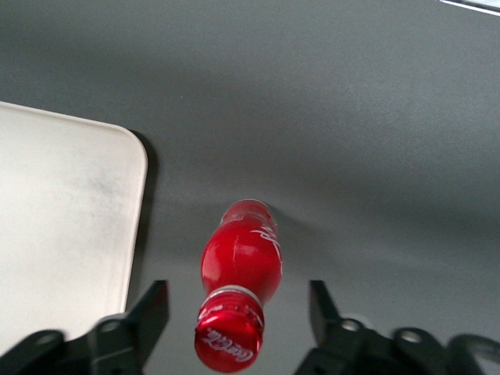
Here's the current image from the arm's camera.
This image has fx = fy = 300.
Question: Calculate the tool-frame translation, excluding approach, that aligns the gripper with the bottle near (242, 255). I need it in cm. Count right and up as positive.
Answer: 0.4, 1.5

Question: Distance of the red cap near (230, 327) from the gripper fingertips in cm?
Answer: 4.3

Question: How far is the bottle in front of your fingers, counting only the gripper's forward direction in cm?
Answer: 1.1

